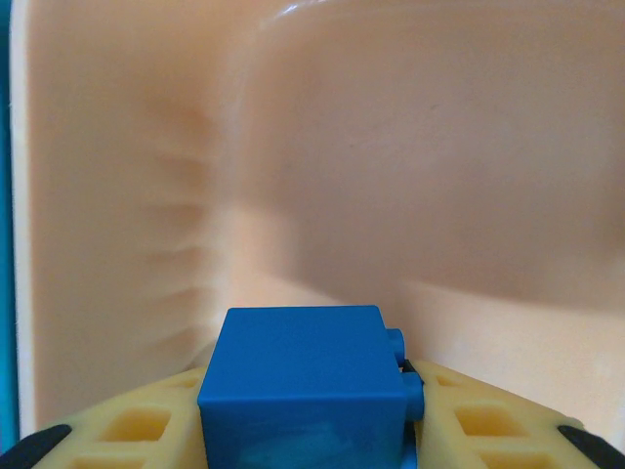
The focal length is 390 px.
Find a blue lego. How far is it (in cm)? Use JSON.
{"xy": [305, 390], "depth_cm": 7.4}
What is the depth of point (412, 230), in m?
0.118
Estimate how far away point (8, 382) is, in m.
0.097
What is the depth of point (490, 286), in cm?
11.2
